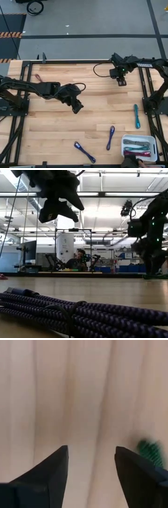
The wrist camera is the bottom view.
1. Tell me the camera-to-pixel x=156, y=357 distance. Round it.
13 cm.
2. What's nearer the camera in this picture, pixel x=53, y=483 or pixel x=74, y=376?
Pretty sure it's pixel x=53, y=483.
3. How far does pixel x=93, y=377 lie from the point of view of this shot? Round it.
It's about 13 cm away.
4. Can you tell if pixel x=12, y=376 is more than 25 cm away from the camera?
no
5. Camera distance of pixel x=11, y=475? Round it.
The camera is 13 cm from pixel x=11, y=475.
